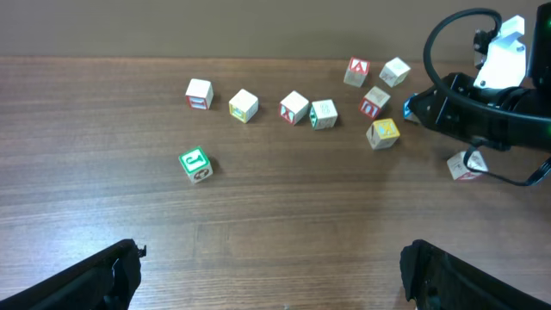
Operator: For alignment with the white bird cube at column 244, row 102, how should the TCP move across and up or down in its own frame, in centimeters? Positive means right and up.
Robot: [-4.5, -3.4]
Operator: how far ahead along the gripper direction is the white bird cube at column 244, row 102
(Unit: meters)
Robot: 0.314
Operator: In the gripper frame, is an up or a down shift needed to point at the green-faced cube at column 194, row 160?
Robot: down
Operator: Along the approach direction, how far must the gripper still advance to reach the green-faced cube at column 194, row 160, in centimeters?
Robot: 23.7
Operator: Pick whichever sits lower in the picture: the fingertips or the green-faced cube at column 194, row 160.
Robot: the fingertips
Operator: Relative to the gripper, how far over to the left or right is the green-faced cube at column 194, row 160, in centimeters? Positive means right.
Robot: -10.1
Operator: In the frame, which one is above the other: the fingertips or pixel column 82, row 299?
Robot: the fingertips
